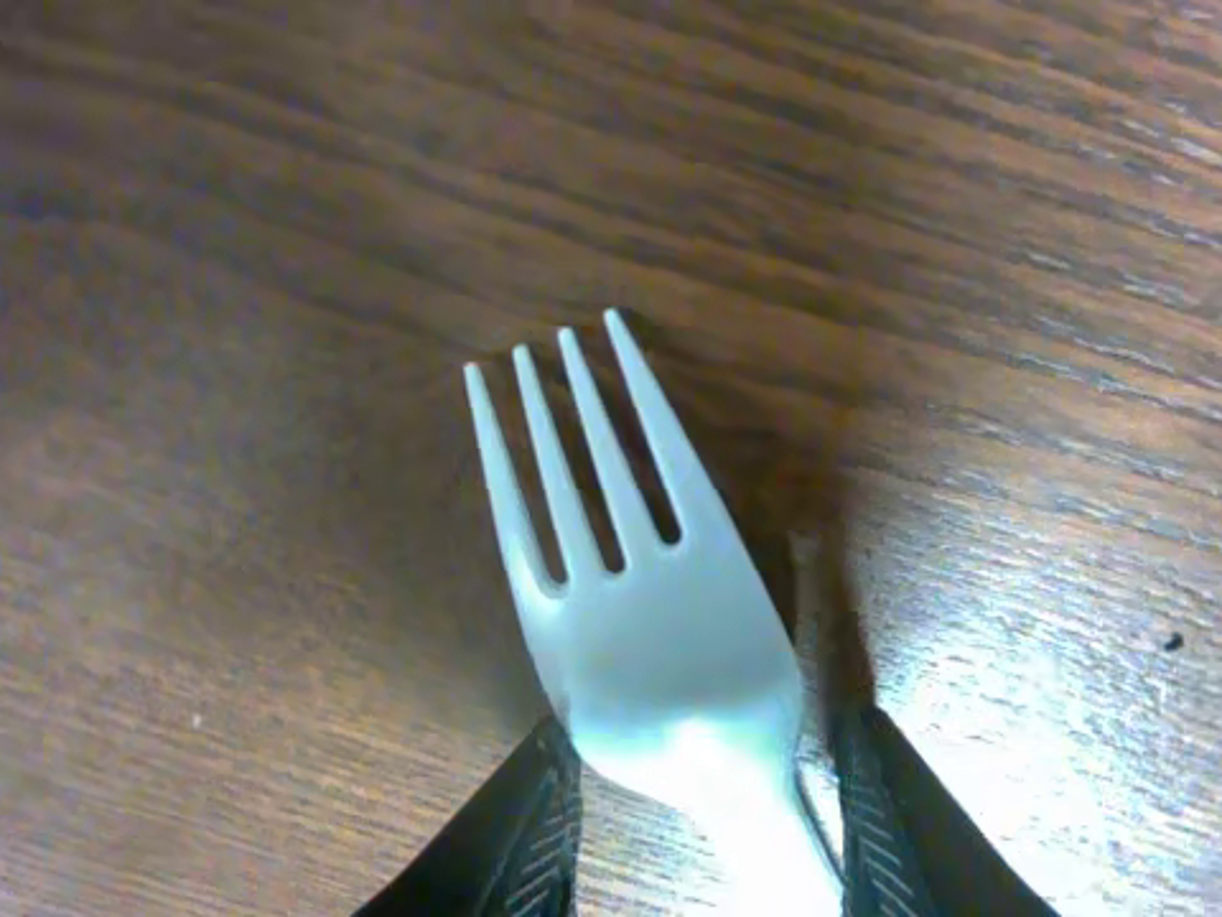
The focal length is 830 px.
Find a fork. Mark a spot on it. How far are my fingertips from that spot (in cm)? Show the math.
Where the fingertips would meet: pixel (685, 759), depth ≈ 9.5 cm
Fork: pixel (658, 645), depth ≈ 8.8 cm
Forward = object depth − fingertip depth = 8.8 − 9.5 = -0.7 cm
Right of the fingertips ≈ -0.3 cm
Down from the fingertips ≈ -1.5 cm
Distance = √(forward² + right² + down²) = √((-0.7)² + (-0.3)² + (-1.5)²) = 1.7 cm
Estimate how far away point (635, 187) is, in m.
0.082
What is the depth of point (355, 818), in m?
0.106
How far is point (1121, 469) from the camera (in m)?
0.086
